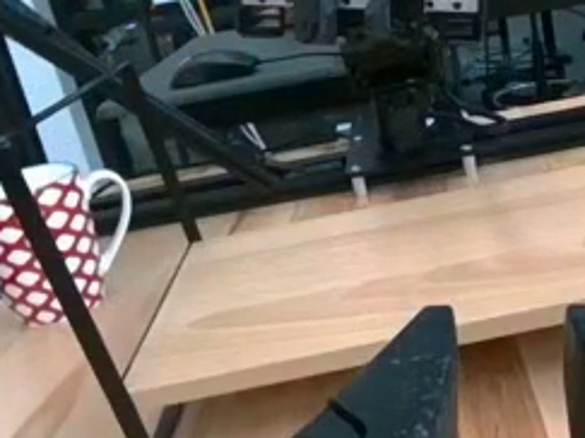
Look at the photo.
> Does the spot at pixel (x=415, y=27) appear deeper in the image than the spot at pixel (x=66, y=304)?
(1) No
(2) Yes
(2) Yes
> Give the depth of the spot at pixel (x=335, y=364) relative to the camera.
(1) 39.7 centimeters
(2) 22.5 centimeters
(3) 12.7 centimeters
(1) 39.7 centimeters
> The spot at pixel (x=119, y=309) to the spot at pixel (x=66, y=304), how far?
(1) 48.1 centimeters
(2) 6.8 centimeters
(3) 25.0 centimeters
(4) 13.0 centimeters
(3) 25.0 centimeters
